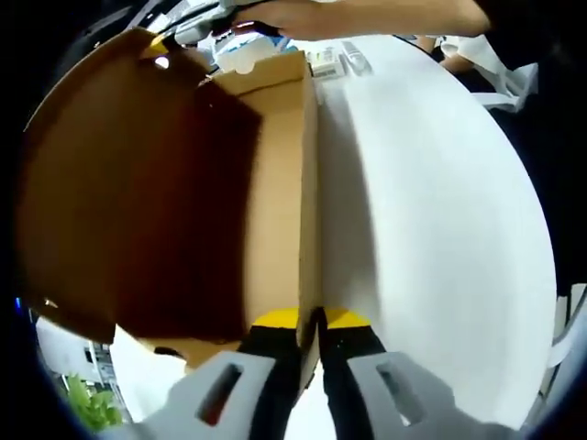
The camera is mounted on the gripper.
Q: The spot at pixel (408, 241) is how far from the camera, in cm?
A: 14.3 cm
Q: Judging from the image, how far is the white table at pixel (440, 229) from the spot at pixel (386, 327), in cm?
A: 9.2 cm
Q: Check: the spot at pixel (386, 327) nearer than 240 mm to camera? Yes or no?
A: yes
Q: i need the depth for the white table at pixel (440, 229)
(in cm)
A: 13.5 cm
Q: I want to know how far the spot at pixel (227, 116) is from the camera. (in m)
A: 0.226 m
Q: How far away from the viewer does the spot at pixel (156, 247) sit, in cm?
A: 13.9 cm
